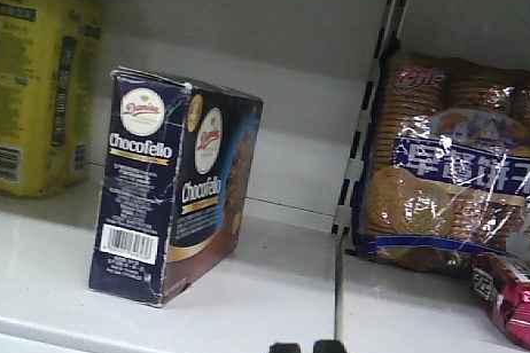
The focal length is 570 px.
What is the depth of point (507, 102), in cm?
48.3
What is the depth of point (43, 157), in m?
0.476
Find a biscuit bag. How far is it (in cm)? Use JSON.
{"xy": [470, 140], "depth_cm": 47.8}
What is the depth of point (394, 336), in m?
0.332
